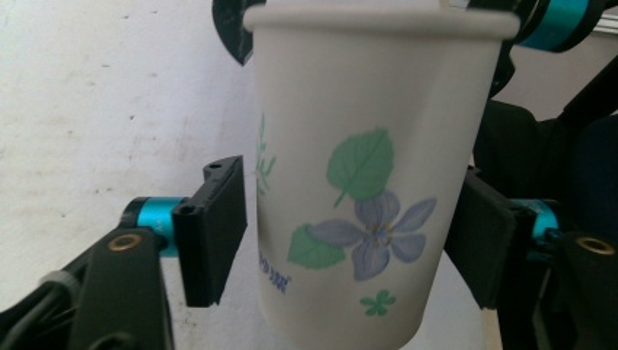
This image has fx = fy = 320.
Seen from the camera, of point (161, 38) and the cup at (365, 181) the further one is point (161, 38).
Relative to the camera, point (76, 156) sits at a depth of 18.0 cm.
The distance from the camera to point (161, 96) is 19.6 cm.
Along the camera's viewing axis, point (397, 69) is 5.2 cm out.
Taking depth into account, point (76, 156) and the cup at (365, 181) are 18.8 cm apart.
